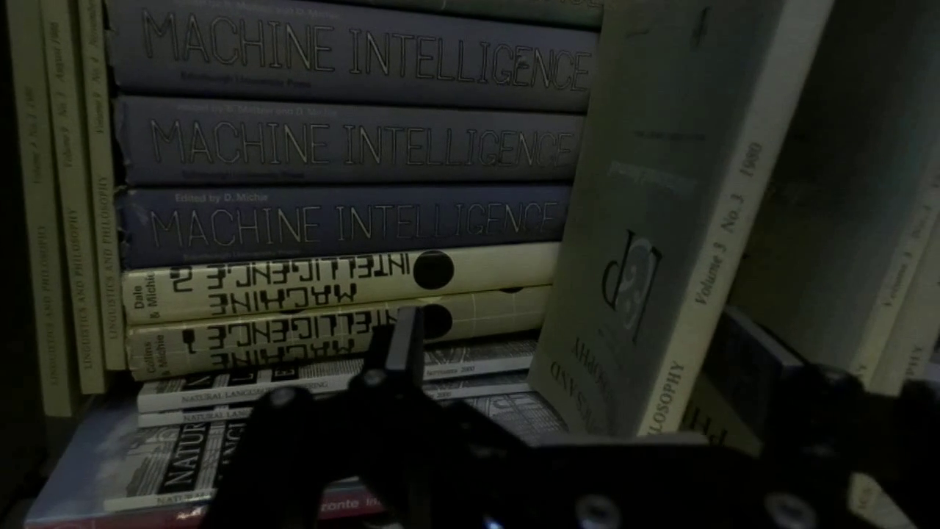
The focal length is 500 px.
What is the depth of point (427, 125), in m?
0.256
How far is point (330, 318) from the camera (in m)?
0.269
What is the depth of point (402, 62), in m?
0.241
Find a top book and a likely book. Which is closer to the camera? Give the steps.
Top book: pixel (288, 50), depth ~ 22.5 cm
Likely book: pixel (174, 350), depth ~ 25.0 cm
Compare the depths: 22.5 < 25.0
Answer: top book
